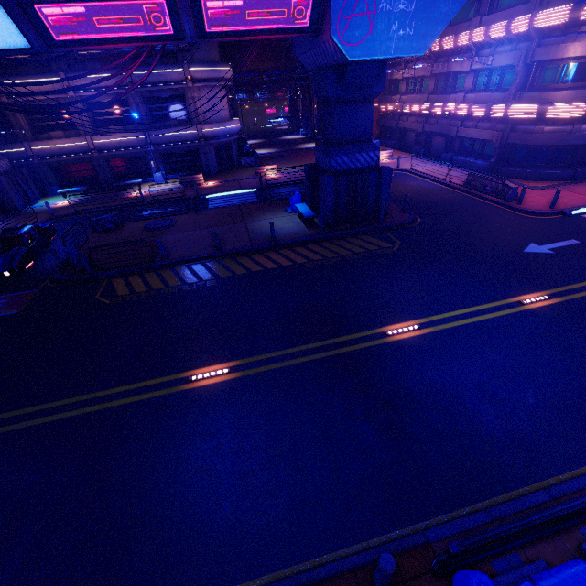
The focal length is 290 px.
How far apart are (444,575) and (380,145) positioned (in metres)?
42.2

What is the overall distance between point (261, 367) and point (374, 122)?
39652 millimetres

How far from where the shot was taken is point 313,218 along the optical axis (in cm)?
1678

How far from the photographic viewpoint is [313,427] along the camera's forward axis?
707 centimetres

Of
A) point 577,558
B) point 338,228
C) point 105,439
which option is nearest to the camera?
point 577,558

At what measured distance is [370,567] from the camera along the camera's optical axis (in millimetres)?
4785

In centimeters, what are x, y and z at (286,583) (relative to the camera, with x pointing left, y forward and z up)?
(11, 470, -466)

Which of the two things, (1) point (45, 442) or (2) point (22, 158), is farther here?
(2) point (22, 158)

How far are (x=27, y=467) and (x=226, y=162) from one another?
103ft

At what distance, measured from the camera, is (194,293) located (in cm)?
1241

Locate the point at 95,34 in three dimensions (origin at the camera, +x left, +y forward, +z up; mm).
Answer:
(6719, 9977, 8807)

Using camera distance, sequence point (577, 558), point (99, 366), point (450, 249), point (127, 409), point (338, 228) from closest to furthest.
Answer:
1. point (577, 558)
2. point (127, 409)
3. point (99, 366)
4. point (450, 249)
5. point (338, 228)

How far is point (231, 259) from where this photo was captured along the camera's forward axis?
14.8 metres

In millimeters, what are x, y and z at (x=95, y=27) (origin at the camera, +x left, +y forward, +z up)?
(6598, 9797, 8863)

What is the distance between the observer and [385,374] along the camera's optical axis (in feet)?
26.9

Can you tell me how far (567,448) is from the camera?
6.25 m

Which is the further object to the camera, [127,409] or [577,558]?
[127,409]

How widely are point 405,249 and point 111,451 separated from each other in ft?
44.5

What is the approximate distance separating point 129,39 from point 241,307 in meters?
10.3

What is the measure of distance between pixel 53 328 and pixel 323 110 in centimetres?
1654

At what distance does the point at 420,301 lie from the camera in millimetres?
10789

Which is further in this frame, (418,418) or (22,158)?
(22,158)

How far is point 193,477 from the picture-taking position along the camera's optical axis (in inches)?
249
